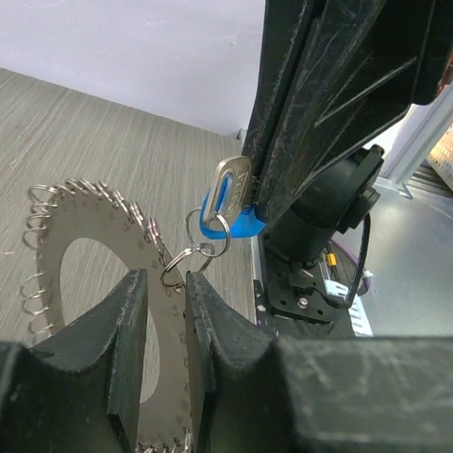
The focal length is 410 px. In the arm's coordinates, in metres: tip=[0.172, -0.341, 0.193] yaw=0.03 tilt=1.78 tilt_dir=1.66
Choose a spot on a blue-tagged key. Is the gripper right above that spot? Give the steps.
Blue-tagged key: at (231, 191)
Spot straight below the gripper: (164, 277)
Offset right in the image ≈ 0.012 m
Offset up in the image ≈ 0.003 m
Image right, in the arm's axes = (cos(yaw), sin(yaw)) = (cos(0.03), sin(0.03)) = (1.000, 0.030)
Image up, in the arm's axes = (-sin(yaw), cos(yaw)) = (-0.030, 1.000)
Move = offset right × image right + offset up × image up = 0.012 × (1.000, 0.030) + 0.003 × (-0.030, 1.000) = (0.012, 0.003) m
Target = tip + move = (0.172, -0.341) + (0.012, 0.003) = (0.184, -0.338) m
Length of the move = √(0.012² + 0.003²) = 0.012 m
Lined up (within 0.02 m)? 0.012 < 0.02, so yes
